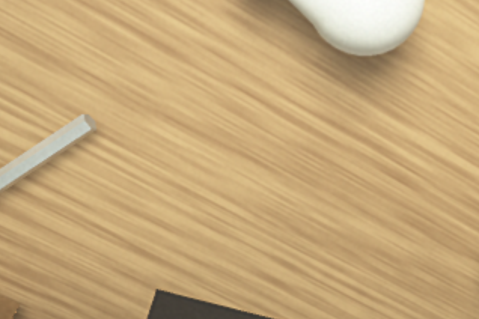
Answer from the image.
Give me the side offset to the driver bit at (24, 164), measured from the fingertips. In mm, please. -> The sideways correction needed to align the end effector with the driver bit at (24, 164) is 58 mm to the left.
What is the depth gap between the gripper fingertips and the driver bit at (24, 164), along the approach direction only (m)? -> Along where the gripper points, the separation between its tips and the driver bit at (24, 164) is 0.074 m.
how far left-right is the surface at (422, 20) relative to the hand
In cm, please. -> The horizontal offset in the image from the tool tip to the surface at (422, 20) is 3.9 cm to the right.
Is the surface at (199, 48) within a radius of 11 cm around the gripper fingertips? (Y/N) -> Y
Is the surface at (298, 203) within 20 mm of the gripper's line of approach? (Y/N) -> N
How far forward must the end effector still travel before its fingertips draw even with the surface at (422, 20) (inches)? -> Counting only the direction the gripper points, the surface at (422, 20) is ahead of the jaw tips by 3.2 in.
